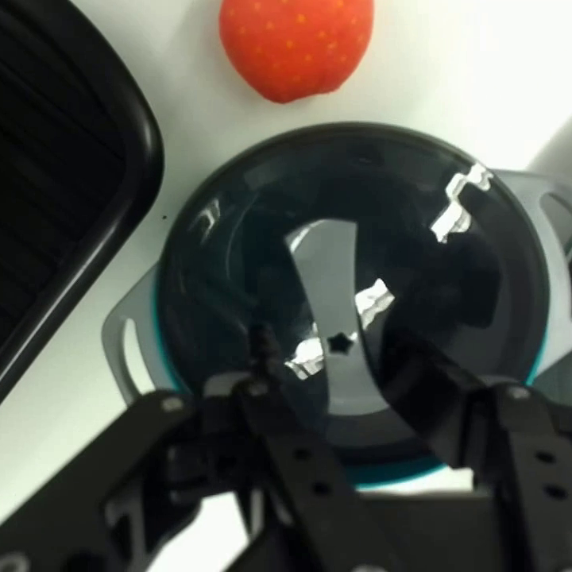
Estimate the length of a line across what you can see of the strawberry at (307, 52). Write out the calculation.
Actual size ≈ 4.9 cm
Opposite edges: (225, 52), (365, 52)
Size in the image = 365 - 225 = 140 px
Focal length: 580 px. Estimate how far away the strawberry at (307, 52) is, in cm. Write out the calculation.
Depth = focal length · actual size / size in the image = 580 · 4.9 / 140 = 20.3 cm
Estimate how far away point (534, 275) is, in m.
0.156
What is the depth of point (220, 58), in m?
0.237
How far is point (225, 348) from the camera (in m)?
0.176
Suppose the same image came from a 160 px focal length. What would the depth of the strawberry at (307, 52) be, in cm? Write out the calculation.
Depth = focal length · actual size / size in the image = 160 · 4.9 / 140 = 5.6 cm
